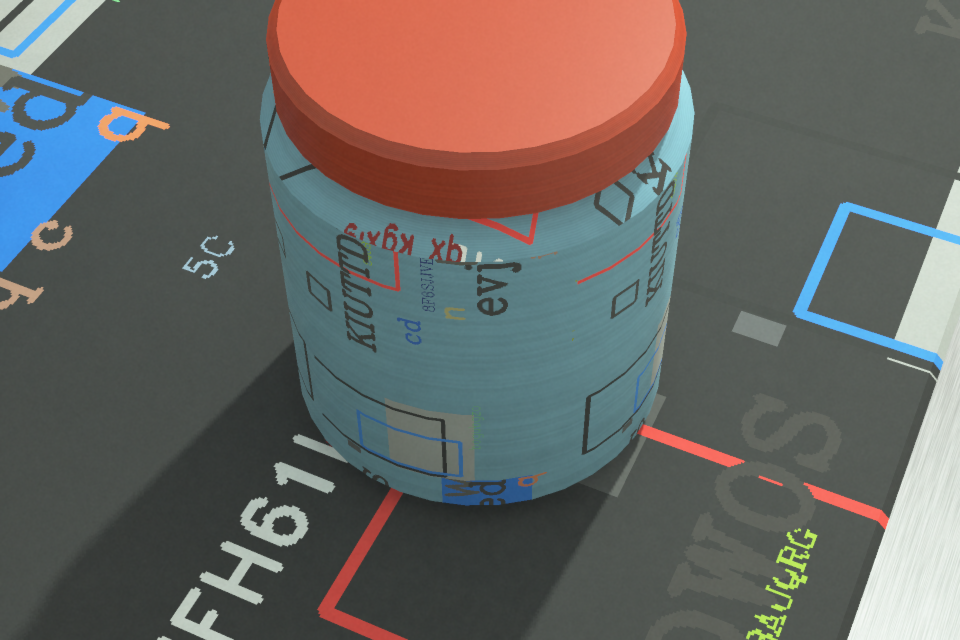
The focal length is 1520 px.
Prompt: Which of the two, the jar at 477,230 or pixel 257,602, is further from the camera?
Response: Pixel 257,602 is more distant.

Prompt: Which of the two, pixel 617,170 or pixel 806,633, is further from the camera?
Response: Pixel 806,633 is more distant.

Prompt: Guess how far pixel 652,281 is from the lens. Roughly is fine.
Response: Roughly 0.28 m.

Prompt: What distance is there between the jar at 477,230 and pixel 555,291? Roughly is fine.
Response: 0.02 m

Prompt: How far away from the viewer does pixel 555,291 sit? Roughly is fine.
Response: The camera is 0.26 m from pixel 555,291.

Prompt: What depth does the camera see pixel 645,222 at? Roughly is fine.
Response: Somewhere near 0.26 m.

Prompt: How far is pixel 411,369 from where the picture was taken? Roughly is fine.
Response: Estimated at 0.28 m.

